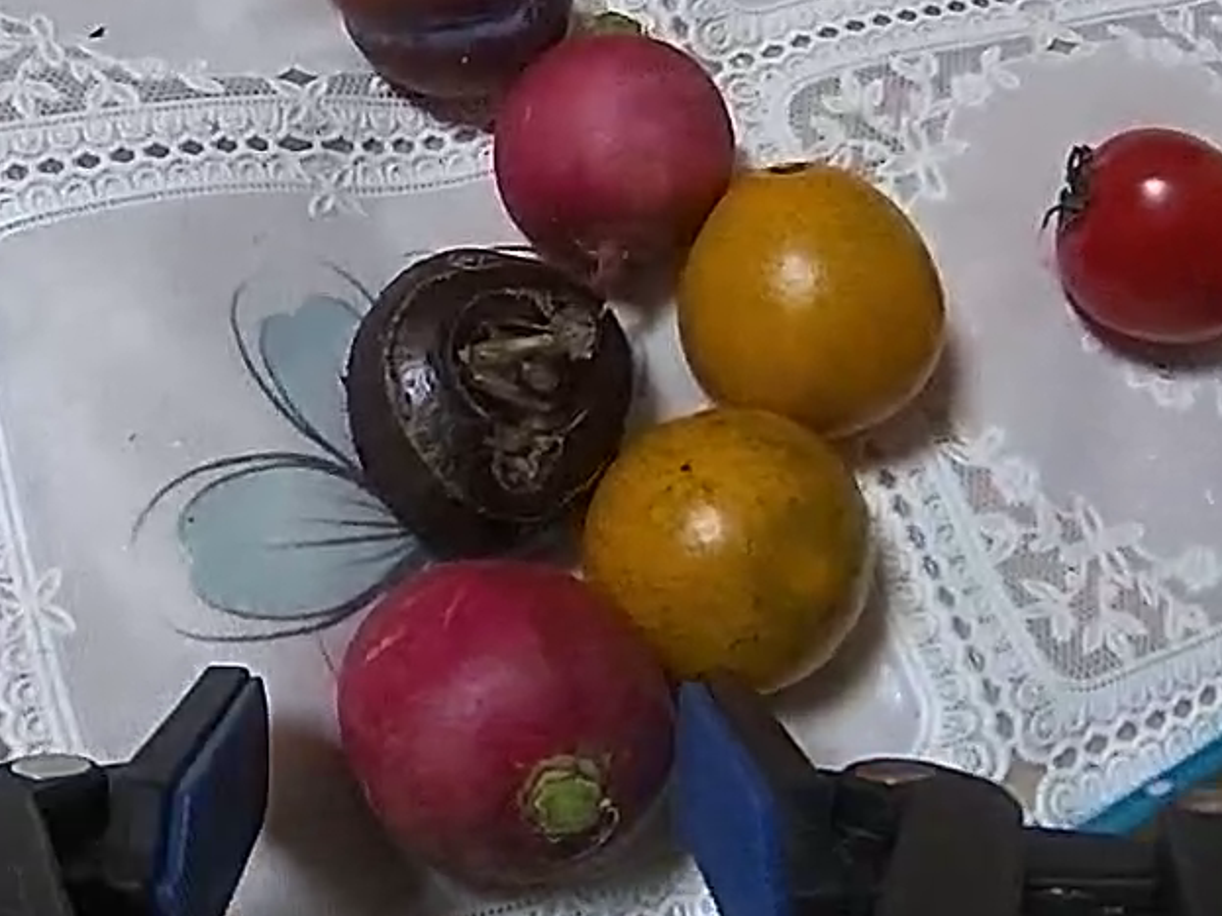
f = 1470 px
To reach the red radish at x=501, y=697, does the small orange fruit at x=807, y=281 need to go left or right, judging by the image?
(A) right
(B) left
B
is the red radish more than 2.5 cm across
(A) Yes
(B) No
A
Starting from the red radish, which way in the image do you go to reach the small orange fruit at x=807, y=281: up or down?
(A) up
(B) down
A
